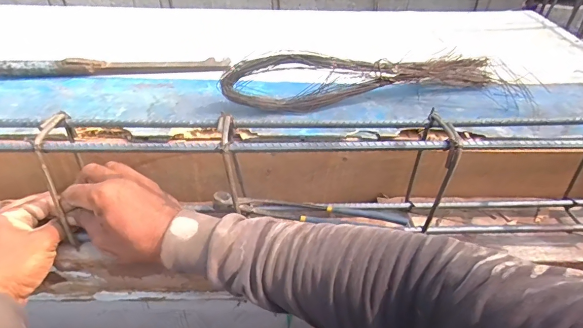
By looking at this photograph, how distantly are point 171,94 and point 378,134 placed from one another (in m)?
0.305

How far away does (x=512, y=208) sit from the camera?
1.732ft

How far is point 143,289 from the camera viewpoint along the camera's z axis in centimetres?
48.3

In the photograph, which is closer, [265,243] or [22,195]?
[265,243]

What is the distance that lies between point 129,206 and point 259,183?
191mm

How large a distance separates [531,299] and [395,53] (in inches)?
31.36

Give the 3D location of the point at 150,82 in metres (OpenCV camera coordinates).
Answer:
(-0.221, -0.127, 0.598)

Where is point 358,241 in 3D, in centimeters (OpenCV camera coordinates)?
(6.3, 7.2, 35.9)

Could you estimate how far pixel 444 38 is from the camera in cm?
91.6

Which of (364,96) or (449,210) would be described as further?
(364,96)

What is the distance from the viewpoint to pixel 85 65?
590mm

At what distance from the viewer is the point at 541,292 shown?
0.874ft

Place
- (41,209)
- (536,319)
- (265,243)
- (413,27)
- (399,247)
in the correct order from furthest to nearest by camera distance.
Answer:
(413,27) → (41,209) → (265,243) → (399,247) → (536,319)

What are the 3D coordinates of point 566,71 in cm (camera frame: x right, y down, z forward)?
(47.9, -16.2, 66.8)

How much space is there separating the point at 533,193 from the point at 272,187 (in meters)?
0.382

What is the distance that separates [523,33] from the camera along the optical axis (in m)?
0.842

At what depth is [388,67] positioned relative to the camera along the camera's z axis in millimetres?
545

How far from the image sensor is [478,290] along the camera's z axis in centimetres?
29.2

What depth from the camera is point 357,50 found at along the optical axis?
38.96 inches

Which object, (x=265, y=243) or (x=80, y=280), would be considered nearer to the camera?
(x=265, y=243)

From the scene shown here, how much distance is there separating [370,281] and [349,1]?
0.798 metres

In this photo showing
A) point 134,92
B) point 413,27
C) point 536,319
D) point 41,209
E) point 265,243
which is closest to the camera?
point 536,319

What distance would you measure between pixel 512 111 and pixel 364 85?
0.223m
